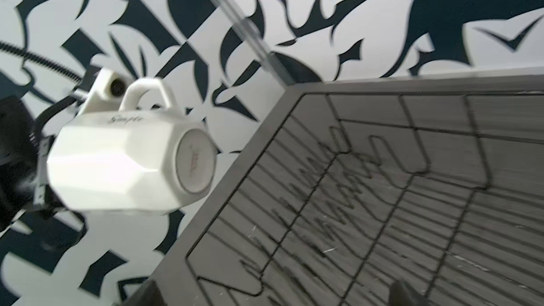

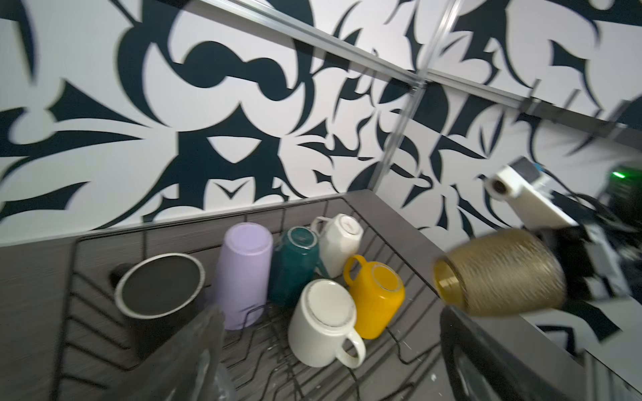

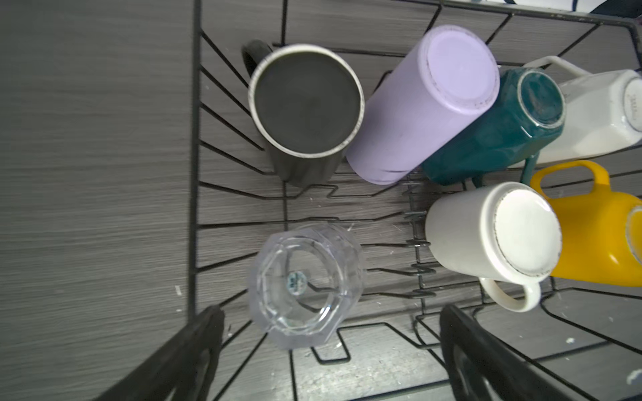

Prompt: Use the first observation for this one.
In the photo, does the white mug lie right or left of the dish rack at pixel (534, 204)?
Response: Left

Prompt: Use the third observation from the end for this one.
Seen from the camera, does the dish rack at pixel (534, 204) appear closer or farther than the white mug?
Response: Farther

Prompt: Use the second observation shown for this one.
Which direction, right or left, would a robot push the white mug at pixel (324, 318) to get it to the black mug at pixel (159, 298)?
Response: Left

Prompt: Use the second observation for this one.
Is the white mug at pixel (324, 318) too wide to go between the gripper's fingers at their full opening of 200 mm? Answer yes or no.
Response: No

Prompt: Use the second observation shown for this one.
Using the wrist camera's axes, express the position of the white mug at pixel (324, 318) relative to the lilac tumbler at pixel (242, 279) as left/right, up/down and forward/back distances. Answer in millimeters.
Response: Right 108 mm, then down 50 mm, then forward 5 mm

